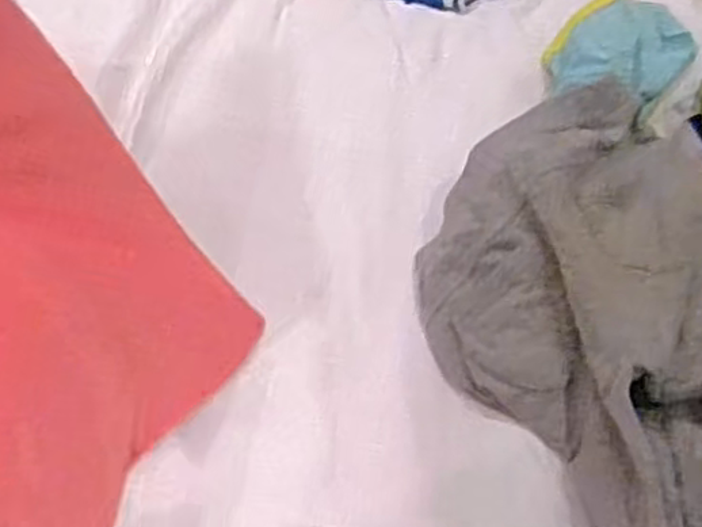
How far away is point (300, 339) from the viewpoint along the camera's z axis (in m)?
0.666

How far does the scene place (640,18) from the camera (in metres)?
0.755

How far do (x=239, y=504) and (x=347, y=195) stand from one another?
25.4cm

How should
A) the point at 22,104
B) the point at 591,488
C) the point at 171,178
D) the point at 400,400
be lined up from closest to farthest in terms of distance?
1. the point at 22,104
2. the point at 591,488
3. the point at 400,400
4. the point at 171,178

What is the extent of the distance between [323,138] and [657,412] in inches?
14.13

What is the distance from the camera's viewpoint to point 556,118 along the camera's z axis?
24.74 inches

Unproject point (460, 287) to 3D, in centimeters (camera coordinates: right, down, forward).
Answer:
(7.7, 1.7, 62.9)

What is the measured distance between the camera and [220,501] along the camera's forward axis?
611mm

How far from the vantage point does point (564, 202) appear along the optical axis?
1.893 feet

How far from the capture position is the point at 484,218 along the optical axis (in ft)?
2.024

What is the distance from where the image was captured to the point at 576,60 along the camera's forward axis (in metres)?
0.699

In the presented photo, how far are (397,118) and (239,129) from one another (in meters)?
0.132

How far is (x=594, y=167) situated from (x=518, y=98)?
0.151m

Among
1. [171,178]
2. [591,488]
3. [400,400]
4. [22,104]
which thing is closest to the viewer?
[22,104]

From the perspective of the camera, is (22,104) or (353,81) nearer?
(22,104)

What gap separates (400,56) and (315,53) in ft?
0.245

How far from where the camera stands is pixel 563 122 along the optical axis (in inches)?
24.57

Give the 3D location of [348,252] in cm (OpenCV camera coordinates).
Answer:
(0.0, -0.9, 70.3)

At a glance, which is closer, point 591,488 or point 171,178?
point 591,488

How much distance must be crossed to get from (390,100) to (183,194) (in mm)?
191

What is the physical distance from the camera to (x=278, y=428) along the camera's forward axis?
63.2 cm

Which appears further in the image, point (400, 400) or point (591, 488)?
point (400, 400)

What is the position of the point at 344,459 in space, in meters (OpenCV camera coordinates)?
(-0.003, 0.130, 0.613)
